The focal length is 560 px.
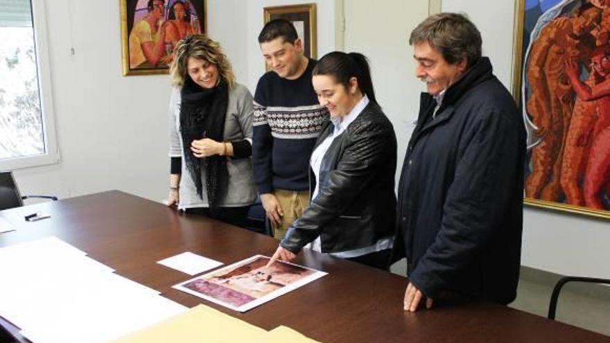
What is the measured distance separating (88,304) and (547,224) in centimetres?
276

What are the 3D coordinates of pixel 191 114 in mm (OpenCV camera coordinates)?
(-454, -228, 2232)

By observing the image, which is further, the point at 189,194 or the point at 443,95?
the point at 189,194

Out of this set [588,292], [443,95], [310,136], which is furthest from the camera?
[588,292]

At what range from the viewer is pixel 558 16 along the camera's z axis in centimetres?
304

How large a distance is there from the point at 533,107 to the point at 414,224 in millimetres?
2039

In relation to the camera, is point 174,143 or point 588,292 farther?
point 588,292

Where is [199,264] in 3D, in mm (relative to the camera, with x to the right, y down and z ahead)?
(-309, 274, 1642)

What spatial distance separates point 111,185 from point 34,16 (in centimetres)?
121

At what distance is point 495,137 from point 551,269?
2.37m

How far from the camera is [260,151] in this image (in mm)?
2225

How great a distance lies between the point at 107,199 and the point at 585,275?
2.61m

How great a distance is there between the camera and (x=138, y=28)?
3967mm

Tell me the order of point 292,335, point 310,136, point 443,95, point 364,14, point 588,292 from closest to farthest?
point 292,335, point 443,95, point 310,136, point 588,292, point 364,14

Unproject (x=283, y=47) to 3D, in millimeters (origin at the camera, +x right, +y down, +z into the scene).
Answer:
(-80, -455, 2043)

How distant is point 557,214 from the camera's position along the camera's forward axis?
3.25 metres

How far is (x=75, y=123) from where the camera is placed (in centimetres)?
371

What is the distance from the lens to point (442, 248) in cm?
132

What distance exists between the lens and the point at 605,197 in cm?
302

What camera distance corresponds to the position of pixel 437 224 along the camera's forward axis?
4.74 ft

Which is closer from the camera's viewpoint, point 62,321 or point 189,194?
point 62,321

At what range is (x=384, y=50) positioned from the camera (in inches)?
155

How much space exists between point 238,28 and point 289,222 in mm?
2899
